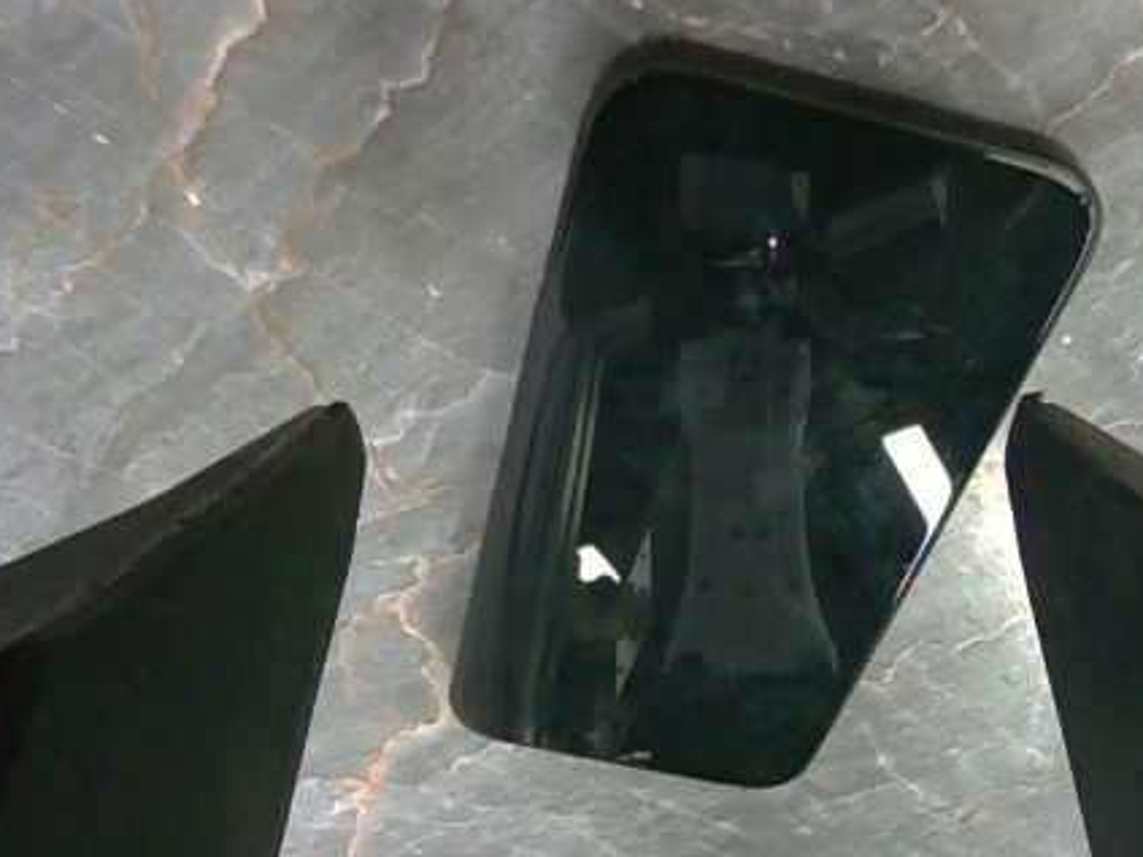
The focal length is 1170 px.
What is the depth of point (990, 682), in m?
0.22
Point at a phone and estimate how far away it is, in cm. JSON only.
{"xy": [820, 239], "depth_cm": 15.9}
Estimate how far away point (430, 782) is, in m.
0.26
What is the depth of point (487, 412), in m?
0.19
